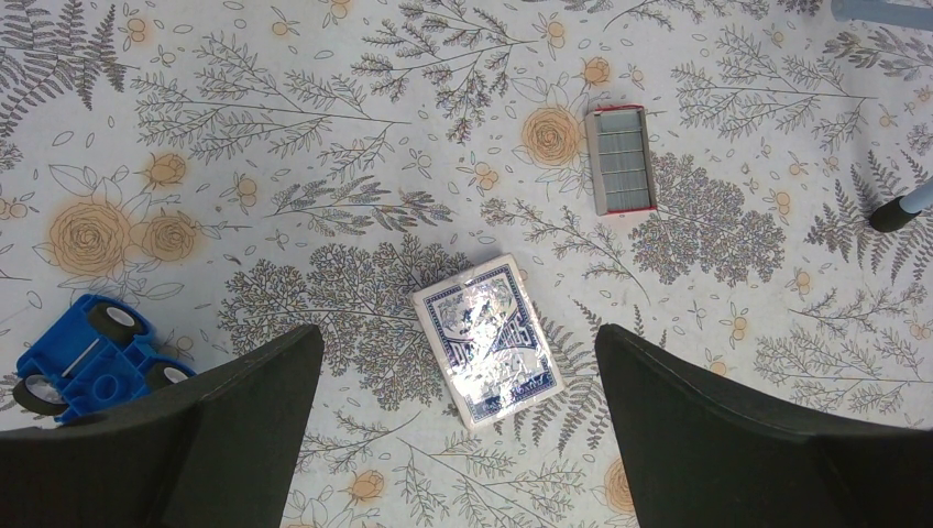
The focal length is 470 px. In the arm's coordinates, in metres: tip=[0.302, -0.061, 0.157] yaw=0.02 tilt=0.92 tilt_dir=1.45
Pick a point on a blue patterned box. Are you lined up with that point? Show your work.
Blue patterned box: pixel (478, 318)
Going straight down, the gripper lands at: (425, 309)
Gap right in the image ≈ 0.031 m
Gap up in the image ≈ -0.006 m
Image right, in the arm's axes = (cos(yaw), sin(yaw)) = (cos(0.02), sin(0.02)) = (1.000, 0.020)
Image up, in the arm's axes = (-sin(yaw), cos(yaw)) = (-0.020, 1.000)
Move = gap right × image right + gap up × image up = 0.031 × (1.000, 0.020) + (-0.006) × (-0.020, 1.000) = (0.031, -0.005) m
New position = tip + move = (0.302, -0.061) + (0.031, -0.005) = (0.333, -0.066) m
Length of the move = √(0.031² + (-0.005)²) = 0.031 m
Lined up (within 0.02 m)? 0.031 ≥ 0.02, so no
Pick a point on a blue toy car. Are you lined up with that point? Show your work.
Blue toy car: pixel (91, 367)
Going straight down, the gripper lands at: (425, 309)
Gap right in the image ≈ -0.172 m
Gap up in the image ≈ -0.029 m
Image right, in the arm's axes = (cos(yaw), sin(yaw)) = (cos(0.02), sin(0.02)) = (1.000, 0.020)
Image up, in the arm's axes = (-sin(yaw), cos(yaw)) = (-0.020, 1.000)
Move = gap right × image right + gap up × image up = -0.172 × (1.000, 0.020) + (-0.029) × (-0.020, 1.000) = (-0.171, -0.032) m
New position = tip + move = (0.302, -0.061) + (-0.171, -0.032) = (0.131, -0.093) m
Length of the move = √((-0.171)² + (-0.032)²) = 0.174 m
Lined up (within 0.02 m)? 0.174 ≥ 0.02, so no
